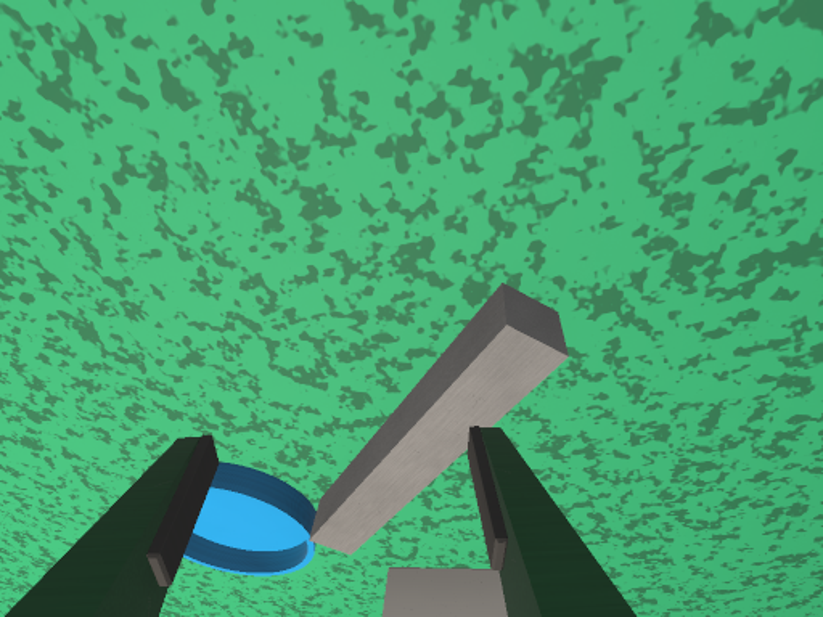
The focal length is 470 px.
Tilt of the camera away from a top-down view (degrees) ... 38
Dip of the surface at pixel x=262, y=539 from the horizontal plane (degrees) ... 0
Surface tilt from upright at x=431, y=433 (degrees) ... 90
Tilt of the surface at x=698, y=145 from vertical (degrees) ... 90
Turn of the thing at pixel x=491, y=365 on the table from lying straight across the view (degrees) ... 61
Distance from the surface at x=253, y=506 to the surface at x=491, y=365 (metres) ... 0.187
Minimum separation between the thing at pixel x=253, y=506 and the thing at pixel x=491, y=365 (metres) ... 0.006
